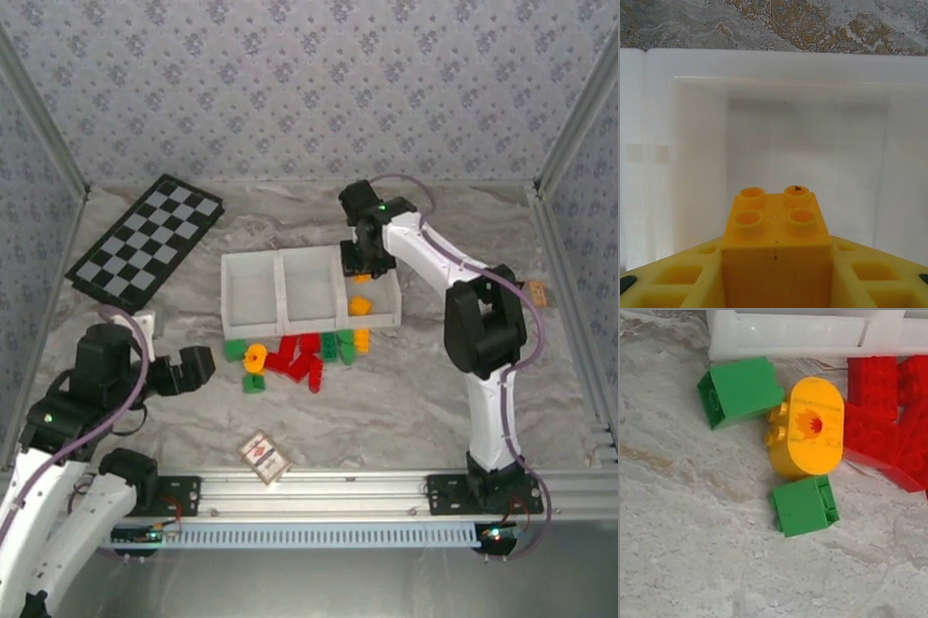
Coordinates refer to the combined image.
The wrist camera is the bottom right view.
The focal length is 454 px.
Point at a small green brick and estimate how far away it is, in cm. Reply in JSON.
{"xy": [803, 506], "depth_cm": 27.4}
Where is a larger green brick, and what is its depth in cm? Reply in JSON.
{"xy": [739, 390], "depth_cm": 26.6}
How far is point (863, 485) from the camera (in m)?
0.325
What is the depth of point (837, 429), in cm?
28.9
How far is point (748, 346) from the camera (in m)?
0.275
